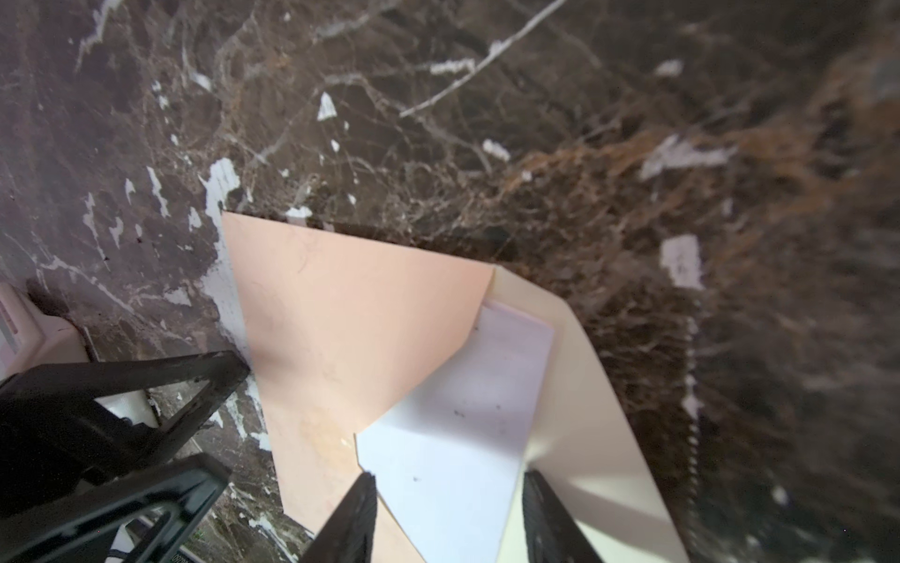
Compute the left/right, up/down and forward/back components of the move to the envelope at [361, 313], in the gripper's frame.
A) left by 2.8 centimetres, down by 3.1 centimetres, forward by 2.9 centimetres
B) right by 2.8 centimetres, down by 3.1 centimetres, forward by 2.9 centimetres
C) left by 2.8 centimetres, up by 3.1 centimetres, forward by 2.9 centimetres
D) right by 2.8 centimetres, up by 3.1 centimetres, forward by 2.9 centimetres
C) left by 2.8 centimetres, up by 3.1 centimetres, forward by 2.9 centimetres

